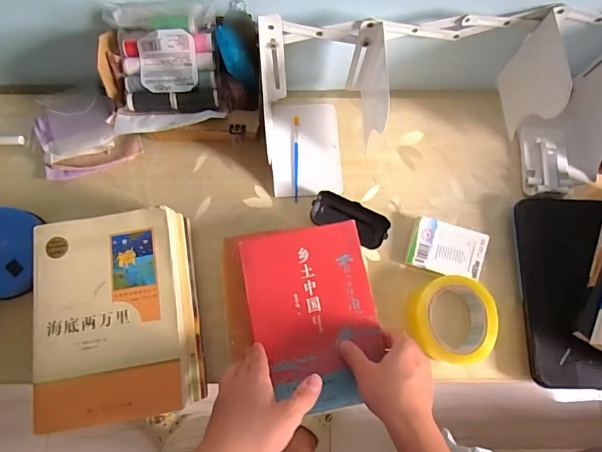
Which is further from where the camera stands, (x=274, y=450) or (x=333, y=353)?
(x=333, y=353)

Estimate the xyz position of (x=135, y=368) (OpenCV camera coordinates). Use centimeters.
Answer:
(-18.7, 16.1, 46.4)

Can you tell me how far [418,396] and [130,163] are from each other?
0.494 metres

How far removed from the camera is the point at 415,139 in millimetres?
633

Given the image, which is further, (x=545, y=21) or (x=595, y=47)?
(x=595, y=47)

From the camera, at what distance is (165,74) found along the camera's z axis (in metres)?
0.487

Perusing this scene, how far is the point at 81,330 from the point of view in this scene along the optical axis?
47.3cm

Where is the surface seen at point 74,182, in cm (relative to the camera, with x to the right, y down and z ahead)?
(-33.2, -6.4, 60.3)

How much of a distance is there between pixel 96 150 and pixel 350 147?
14.81 inches

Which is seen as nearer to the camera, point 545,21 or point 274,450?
point 274,450

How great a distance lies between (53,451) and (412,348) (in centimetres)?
121.9

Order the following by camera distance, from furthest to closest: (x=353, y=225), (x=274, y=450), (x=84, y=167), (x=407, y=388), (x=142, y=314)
1. (x=84, y=167)
2. (x=353, y=225)
3. (x=142, y=314)
4. (x=407, y=388)
5. (x=274, y=450)

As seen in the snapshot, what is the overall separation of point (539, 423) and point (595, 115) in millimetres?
896

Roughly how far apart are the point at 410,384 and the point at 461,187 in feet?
1.074

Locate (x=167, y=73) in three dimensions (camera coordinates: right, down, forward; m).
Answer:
(-0.158, -0.181, 0.486)

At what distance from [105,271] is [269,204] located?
0.236 metres

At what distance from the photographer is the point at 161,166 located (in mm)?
614

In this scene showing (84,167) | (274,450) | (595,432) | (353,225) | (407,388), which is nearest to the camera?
(274,450)

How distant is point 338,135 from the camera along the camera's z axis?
635mm

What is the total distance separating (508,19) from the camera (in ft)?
1.658

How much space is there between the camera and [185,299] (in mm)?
511

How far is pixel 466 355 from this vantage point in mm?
525

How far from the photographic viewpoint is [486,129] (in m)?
0.639
